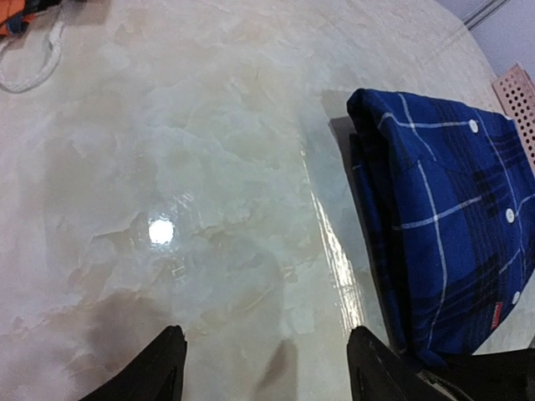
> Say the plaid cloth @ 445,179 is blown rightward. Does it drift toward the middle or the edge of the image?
The edge.
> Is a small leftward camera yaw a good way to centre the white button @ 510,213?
No.
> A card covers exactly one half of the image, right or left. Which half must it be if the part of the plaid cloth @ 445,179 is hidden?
Right.
